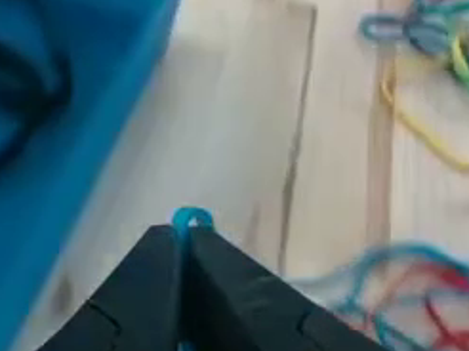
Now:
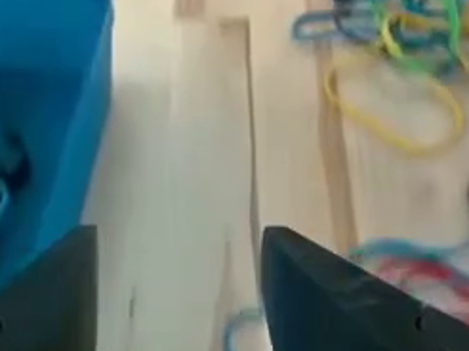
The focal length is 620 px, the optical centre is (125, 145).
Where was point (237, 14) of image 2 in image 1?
[306, 0]
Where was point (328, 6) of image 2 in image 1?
[400, 12]
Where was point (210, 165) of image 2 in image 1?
[253, 133]
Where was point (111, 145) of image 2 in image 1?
[157, 93]
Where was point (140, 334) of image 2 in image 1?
hidden
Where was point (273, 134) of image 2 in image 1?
[322, 119]
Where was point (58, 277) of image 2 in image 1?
on the gripper
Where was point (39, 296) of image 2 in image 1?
on the gripper
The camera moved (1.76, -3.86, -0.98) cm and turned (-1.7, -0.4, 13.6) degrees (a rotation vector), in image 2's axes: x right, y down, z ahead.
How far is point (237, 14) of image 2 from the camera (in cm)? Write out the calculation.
In image 1: (306, 0)
Lens distortion: small
Corrected for the turn = (306, 0) rotated by (1.7, 0.4, -13.6) degrees = (270, -59)
Parallax in y = -59 - 14 = -73 px
Pixels from centre = -59 - 145 = -204 px
Depth = (focal length * move down - pixels from centre * move ahead) / parallax = (620 * (-3.86) - (-204) * (-0.98)) / (-73) = (-2393.2 - 199.92) / (-73) = -2593.12 / (-73) = 35.5 cm
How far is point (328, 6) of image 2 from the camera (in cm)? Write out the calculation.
In image 1: (400, 12)
Lens distortion: small
Corrected for the turn = (400, 12) rotated by (1.7, 0.4, -13.6) degrees = (366, -70)
Parallax in y = -70 - 6 = -76 px
Pixels from centre = -70 - 145 = -215 px
Depth = (focal length * move down - pixels from centre * move ahead) / parallax = (620 * (-3.86) - (-215) * (-0.98)) / (-76) = (-2393.2 - 210.7) / (-76) = -2603.9 / (-76) = 34.3 cm
